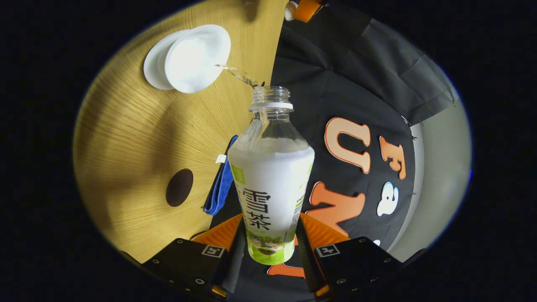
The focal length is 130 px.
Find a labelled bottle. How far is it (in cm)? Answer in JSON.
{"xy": [271, 154], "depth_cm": 6.6}
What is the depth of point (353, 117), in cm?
56.8
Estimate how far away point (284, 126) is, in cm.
7.9
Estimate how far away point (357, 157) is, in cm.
52.5
